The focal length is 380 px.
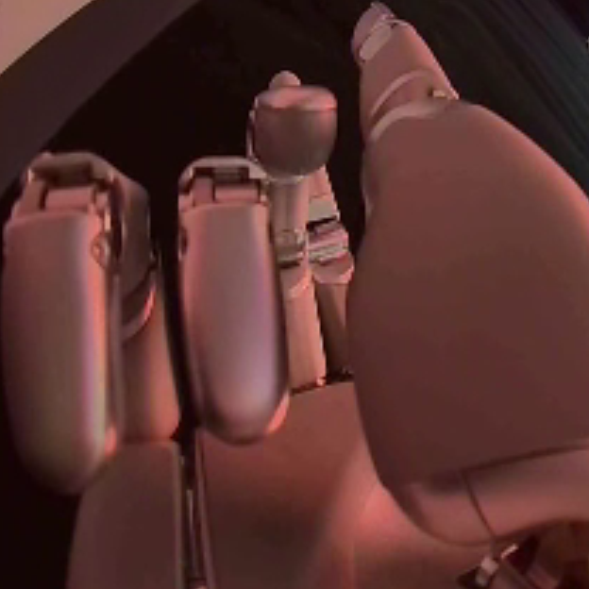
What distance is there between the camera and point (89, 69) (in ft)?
0.92

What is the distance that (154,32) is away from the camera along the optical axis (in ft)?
1.11

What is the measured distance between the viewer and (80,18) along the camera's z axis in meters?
0.23

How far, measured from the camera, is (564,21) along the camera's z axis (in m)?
2.01

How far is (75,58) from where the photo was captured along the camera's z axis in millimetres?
252

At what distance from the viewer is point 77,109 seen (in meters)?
0.30
